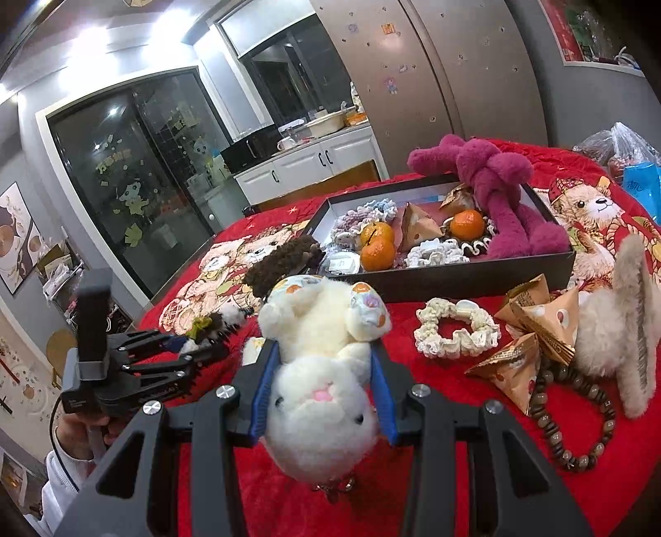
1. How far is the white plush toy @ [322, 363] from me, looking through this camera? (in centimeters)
9 centimeters.
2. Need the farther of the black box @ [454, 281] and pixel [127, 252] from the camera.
Pixel [127, 252].
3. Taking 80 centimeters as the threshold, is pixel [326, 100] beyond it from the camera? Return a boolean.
True
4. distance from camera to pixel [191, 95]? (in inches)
67 inches.
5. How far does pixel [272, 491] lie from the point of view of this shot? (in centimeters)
13 centimeters.
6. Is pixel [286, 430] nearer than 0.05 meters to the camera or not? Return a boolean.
False
